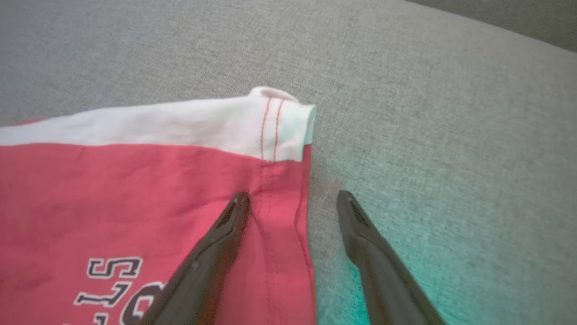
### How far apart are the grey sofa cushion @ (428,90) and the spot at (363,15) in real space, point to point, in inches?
Approximately 2.3 in.

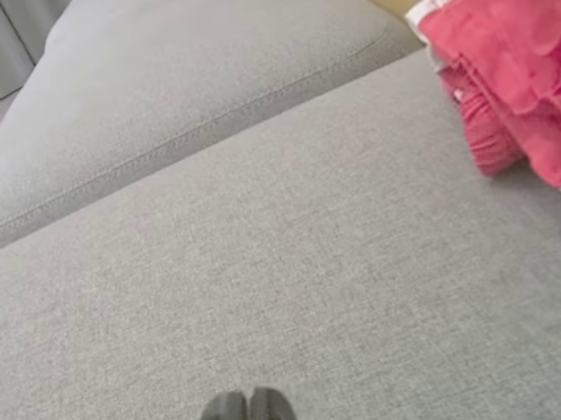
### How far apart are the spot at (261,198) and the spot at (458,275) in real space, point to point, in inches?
Approximately 5.2 in.

